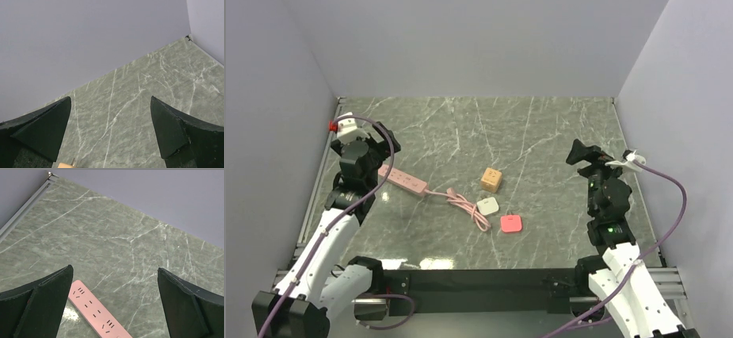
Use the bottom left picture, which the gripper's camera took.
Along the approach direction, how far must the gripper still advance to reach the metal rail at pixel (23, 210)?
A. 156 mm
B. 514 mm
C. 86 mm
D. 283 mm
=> D
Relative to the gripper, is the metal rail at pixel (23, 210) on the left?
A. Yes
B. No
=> A
